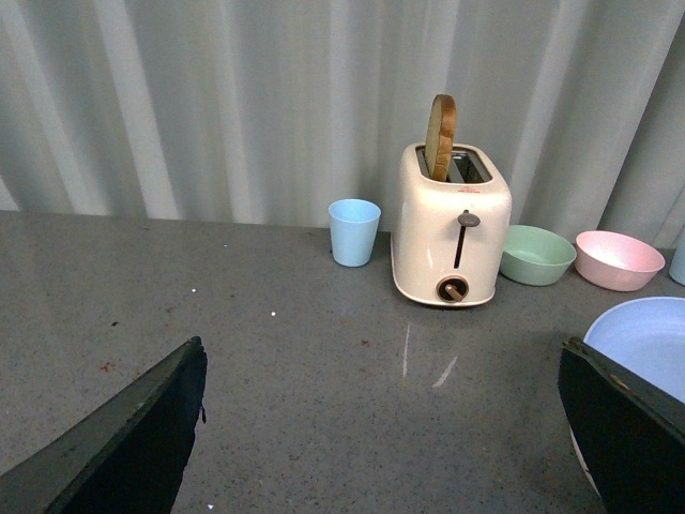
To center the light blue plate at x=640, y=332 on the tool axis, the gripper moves 296mm to the right and 207mm down.
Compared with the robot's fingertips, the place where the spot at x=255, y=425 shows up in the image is lower.
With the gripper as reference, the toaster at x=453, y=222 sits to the right.
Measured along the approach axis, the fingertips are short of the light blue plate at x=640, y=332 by 260mm.
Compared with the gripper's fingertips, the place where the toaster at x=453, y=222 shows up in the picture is higher.
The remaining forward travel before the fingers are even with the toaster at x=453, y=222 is 378mm.
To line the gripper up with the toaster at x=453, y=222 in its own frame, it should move 121mm to the right and 139mm down.
